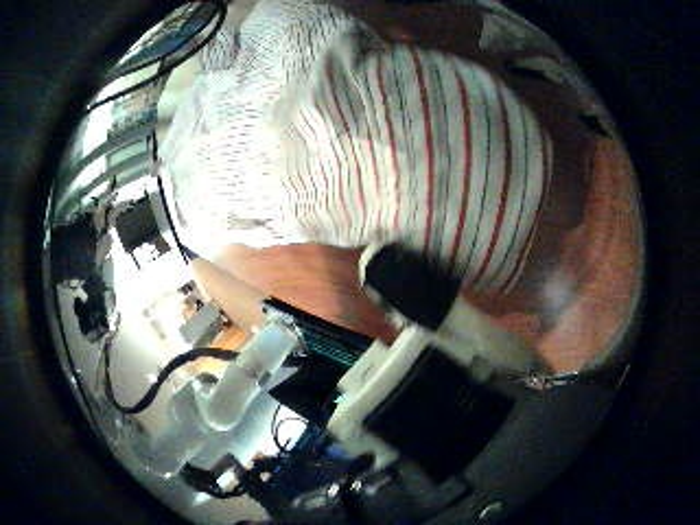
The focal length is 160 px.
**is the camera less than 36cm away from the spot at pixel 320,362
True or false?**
false

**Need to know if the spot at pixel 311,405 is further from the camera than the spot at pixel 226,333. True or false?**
false

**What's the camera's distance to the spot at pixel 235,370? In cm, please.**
It's roughly 28.8cm from the lens.

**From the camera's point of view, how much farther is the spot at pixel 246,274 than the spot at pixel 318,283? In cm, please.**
Approximately 8.9cm.

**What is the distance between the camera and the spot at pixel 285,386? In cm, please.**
Its depth is about 38.7cm.

